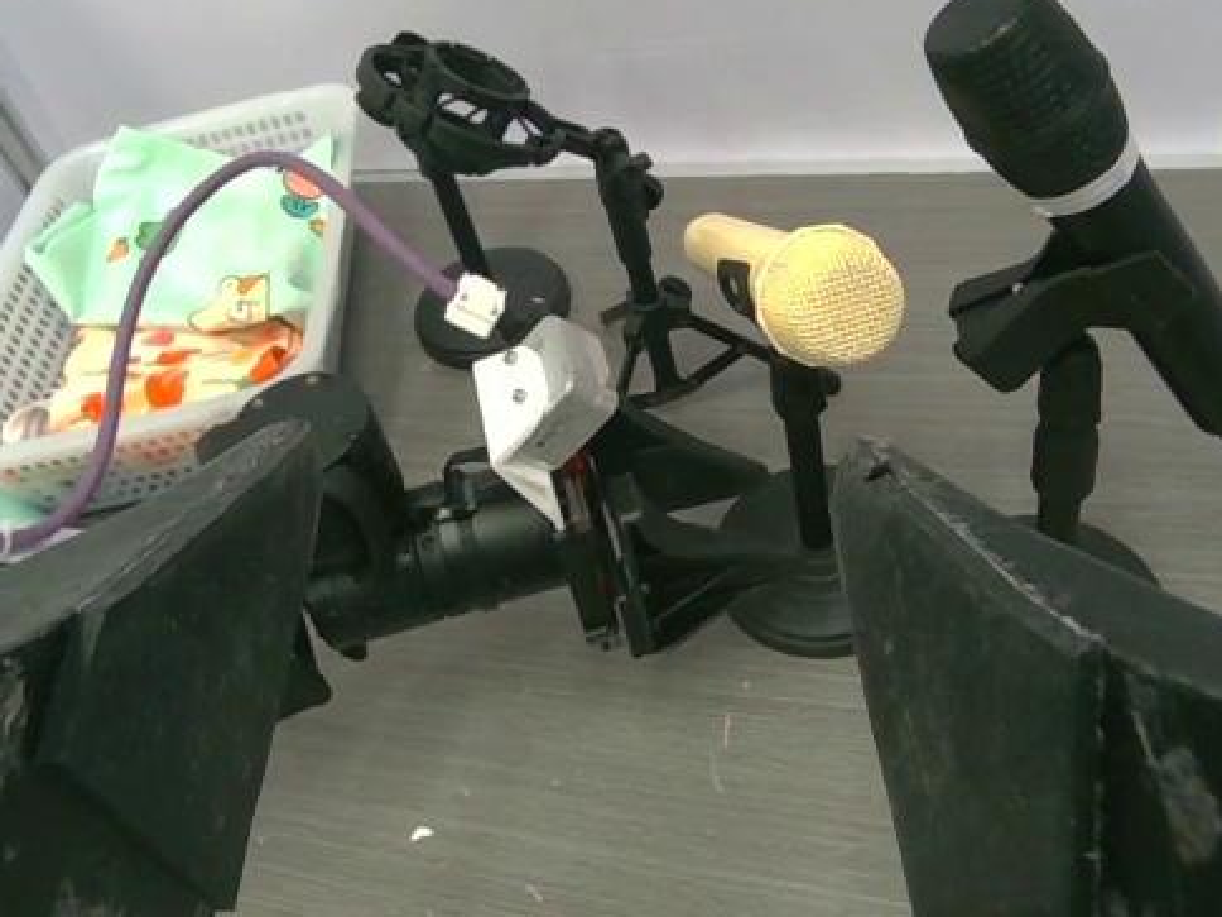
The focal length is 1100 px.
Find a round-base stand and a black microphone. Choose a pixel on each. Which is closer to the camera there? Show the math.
Round-base stand: at (796, 615), depth ≈ 54.0 cm
Black microphone: at (1018, 64), depth ≈ 30.4 cm
Comparison: 30.4 < 54.0
Answer: black microphone
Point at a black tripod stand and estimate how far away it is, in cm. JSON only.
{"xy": [445, 94], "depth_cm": 49.5}
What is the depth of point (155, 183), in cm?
86.6
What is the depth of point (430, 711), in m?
0.562
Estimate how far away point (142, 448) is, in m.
0.643
